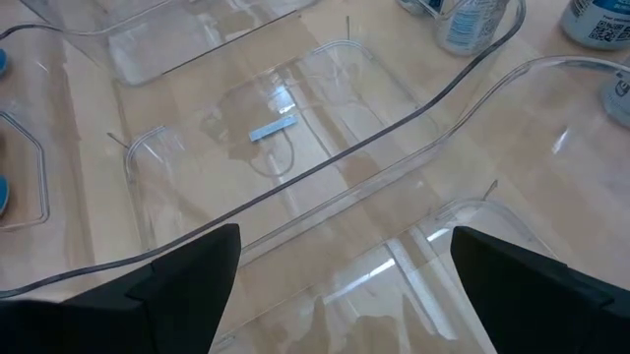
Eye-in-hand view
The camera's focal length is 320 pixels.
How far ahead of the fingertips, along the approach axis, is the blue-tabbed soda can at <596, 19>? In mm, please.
157
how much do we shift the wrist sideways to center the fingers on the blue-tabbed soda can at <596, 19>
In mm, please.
189 right
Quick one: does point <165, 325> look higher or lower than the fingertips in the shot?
lower
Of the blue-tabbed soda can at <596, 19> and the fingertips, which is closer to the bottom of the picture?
the fingertips
